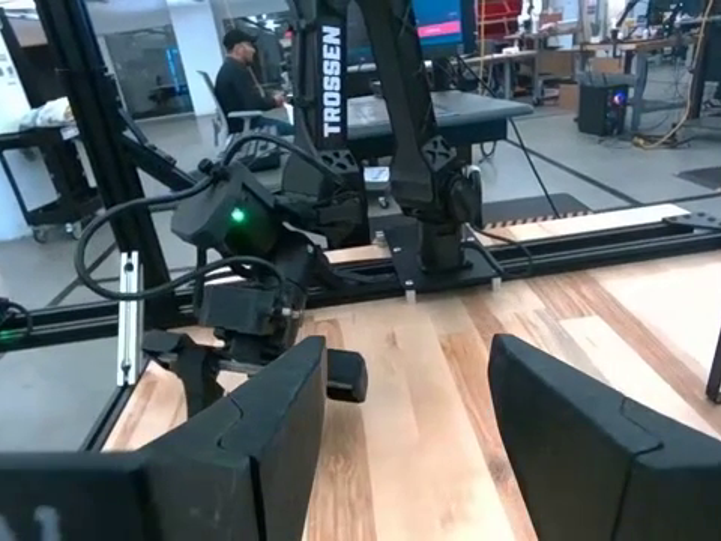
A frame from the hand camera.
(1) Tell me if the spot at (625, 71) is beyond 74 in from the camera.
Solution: Yes
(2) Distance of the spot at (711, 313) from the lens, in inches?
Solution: About 19.5 in
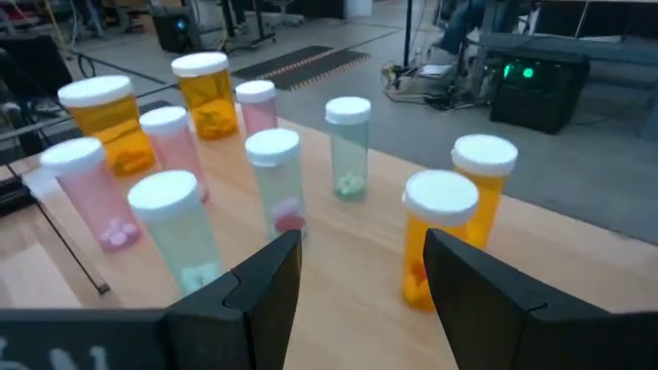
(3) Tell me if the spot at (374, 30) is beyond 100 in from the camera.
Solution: Yes
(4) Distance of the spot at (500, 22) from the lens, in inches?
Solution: About 94.9 in
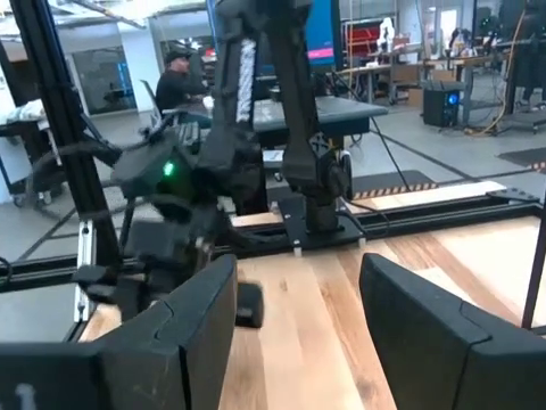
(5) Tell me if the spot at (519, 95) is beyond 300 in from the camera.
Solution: No
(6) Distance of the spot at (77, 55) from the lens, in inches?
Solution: About 170.1 in
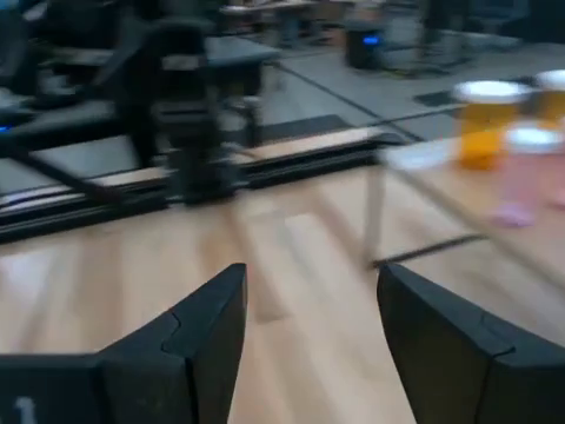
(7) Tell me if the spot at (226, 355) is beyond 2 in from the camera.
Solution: Yes
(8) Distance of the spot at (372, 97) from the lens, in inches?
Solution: About 150.1 in
